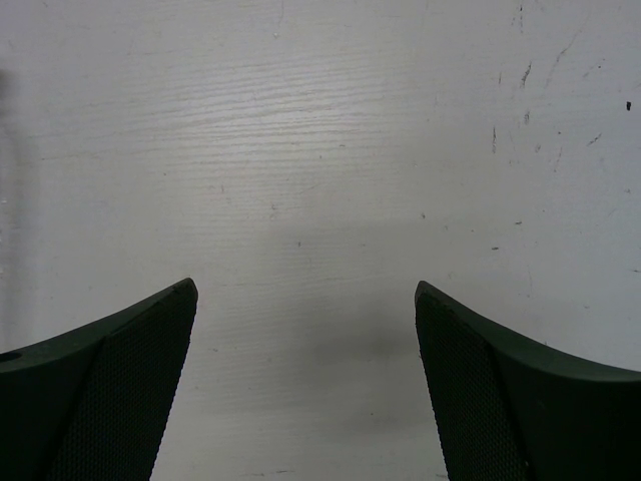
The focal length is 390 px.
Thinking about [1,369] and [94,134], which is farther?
[94,134]

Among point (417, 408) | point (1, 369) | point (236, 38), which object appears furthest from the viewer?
point (417, 408)

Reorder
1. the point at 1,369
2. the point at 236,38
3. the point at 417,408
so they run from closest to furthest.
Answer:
the point at 1,369
the point at 236,38
the point at 417,408

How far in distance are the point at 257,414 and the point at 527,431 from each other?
230mm

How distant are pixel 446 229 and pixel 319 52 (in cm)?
13.7

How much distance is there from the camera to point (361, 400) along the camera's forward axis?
265mm

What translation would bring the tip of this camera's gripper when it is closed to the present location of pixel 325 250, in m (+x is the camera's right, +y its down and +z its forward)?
(0.009, -0.014, 0.106)

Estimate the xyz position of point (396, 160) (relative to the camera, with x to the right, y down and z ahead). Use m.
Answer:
(0.048, -0.054, 0.249)

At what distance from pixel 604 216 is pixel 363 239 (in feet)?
0.514

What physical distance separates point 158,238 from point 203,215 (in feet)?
0.111

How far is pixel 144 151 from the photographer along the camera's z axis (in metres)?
0.250

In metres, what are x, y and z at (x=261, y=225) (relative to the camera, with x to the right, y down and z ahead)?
(-0.038, -0.013, 0.254)

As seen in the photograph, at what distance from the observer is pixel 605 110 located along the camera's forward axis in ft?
0.801

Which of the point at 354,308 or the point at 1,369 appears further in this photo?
the point at 354,308

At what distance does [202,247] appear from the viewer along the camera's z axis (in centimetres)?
25.6

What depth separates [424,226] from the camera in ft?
0.829

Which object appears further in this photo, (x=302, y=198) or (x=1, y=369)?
(x=302, y=198)

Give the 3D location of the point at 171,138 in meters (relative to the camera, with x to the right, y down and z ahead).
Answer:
(-0.095, -0.069, 0.249)

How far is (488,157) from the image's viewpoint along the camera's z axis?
24.8 cm

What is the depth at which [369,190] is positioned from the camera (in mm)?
251

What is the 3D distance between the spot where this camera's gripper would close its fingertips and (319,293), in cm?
11.0

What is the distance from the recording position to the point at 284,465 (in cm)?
27.0

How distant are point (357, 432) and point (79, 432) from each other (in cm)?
22.1

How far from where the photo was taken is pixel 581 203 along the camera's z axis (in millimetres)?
250

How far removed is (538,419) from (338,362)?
0.675 feet

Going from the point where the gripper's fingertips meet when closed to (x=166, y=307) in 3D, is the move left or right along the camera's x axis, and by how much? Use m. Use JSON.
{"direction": "left", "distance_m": 0.042}

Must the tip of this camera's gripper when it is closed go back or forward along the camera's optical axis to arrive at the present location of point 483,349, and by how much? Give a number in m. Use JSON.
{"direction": "back", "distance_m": 0.064}
